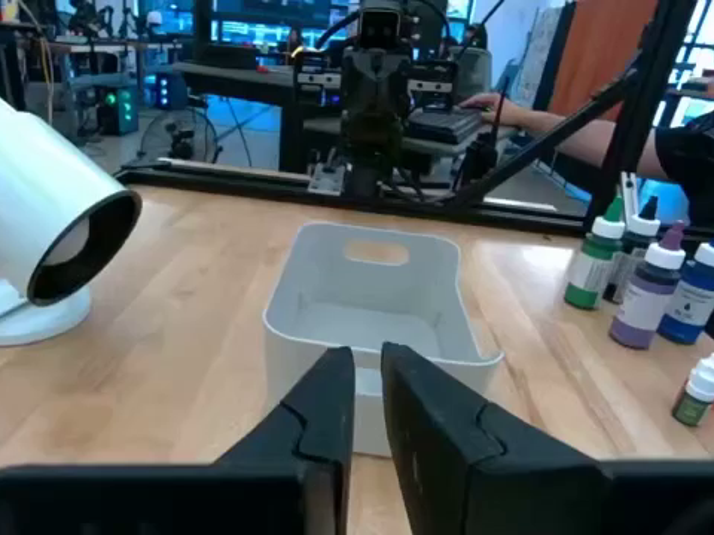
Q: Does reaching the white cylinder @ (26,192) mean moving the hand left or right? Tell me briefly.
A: Left, no doubt.
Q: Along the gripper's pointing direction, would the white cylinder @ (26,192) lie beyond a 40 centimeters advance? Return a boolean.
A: false
